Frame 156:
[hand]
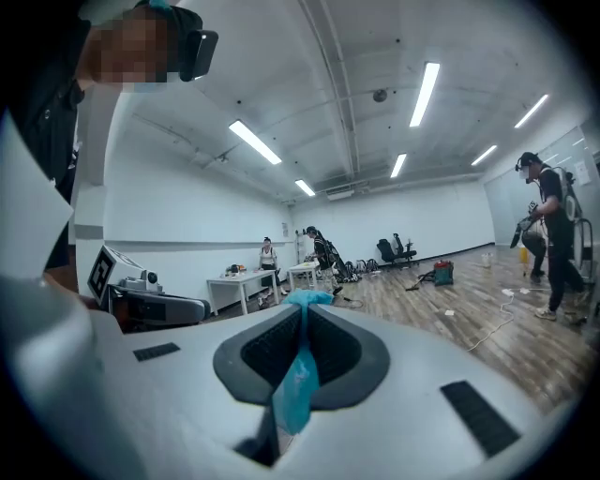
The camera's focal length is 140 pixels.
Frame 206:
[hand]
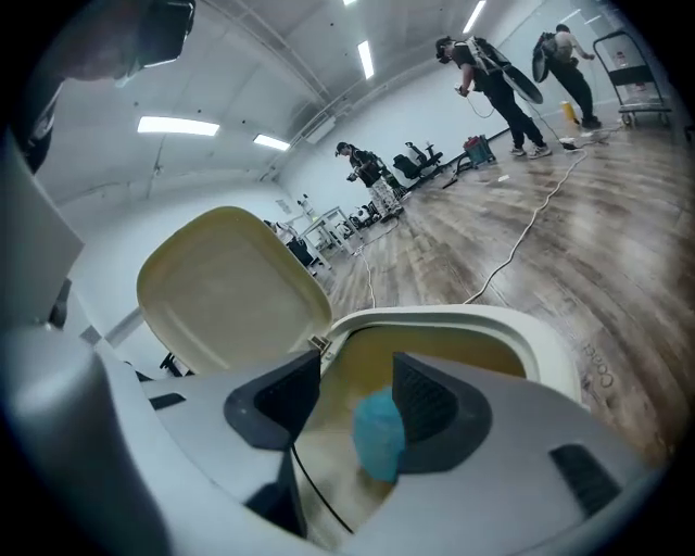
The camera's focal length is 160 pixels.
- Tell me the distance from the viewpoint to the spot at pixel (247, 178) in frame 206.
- 3.75 meters
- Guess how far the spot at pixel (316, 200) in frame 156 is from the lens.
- 5.71 meters
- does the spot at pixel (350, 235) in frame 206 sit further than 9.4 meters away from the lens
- no
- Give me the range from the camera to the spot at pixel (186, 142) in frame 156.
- 1.77 meters
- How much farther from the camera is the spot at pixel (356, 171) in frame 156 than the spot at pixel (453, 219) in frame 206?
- 3.09 meters
